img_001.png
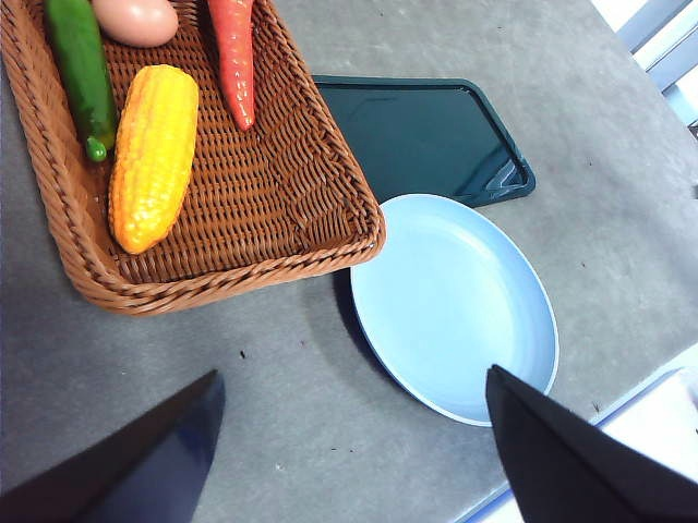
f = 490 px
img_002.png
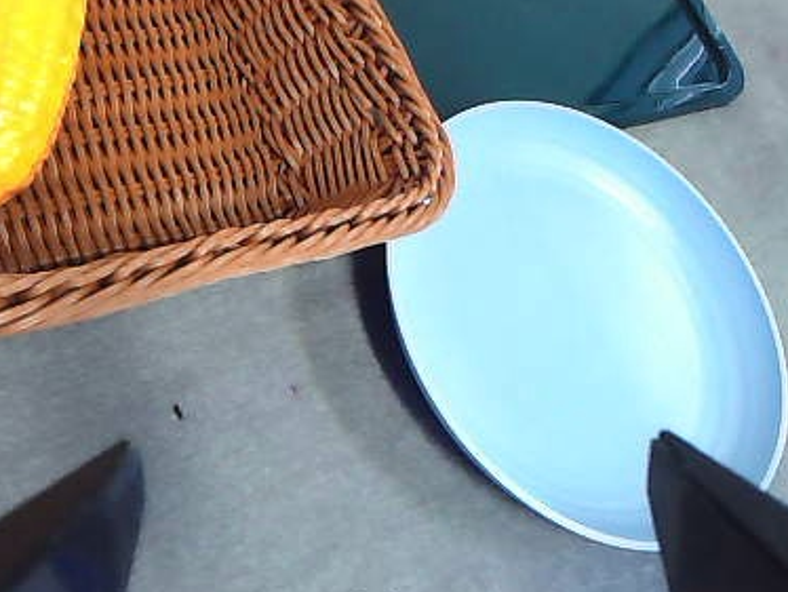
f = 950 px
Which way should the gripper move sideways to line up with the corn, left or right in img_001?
Left.
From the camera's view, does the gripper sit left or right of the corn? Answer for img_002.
Right.
